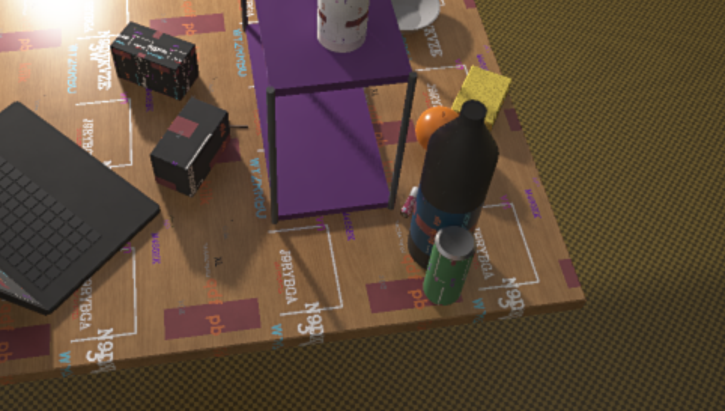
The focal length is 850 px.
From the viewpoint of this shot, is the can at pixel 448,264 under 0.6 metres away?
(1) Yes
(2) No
2
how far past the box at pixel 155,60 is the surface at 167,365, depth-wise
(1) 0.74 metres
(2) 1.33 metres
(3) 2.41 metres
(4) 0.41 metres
1
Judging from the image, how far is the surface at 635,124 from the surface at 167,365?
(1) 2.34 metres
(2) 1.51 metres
2
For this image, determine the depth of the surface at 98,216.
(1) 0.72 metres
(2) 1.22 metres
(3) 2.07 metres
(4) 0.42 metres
2
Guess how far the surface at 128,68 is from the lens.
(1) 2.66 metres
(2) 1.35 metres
2
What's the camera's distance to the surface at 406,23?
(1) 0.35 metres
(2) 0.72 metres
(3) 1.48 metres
3
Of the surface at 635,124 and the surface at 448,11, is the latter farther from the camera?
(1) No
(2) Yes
1
